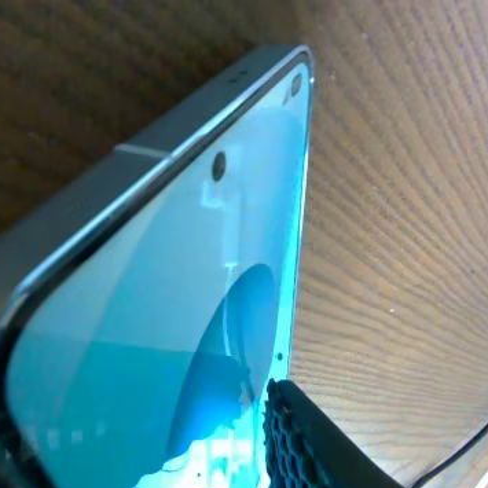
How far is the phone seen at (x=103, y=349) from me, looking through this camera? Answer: 65 millimetres
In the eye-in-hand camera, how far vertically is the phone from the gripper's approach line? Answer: 30 millimetres up
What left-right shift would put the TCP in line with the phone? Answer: 11 millimetres left
